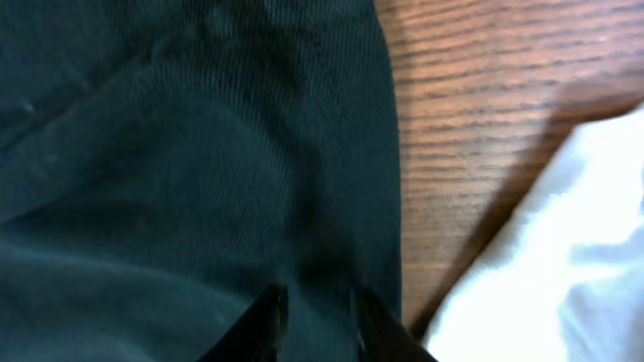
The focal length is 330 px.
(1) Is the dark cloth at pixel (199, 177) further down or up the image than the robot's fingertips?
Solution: up
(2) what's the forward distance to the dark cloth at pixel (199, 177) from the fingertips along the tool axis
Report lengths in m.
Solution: 0.018 m
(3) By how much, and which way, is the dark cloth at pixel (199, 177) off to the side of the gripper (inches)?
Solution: left: 1.4 in
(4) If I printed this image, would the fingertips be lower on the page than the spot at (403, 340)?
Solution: no
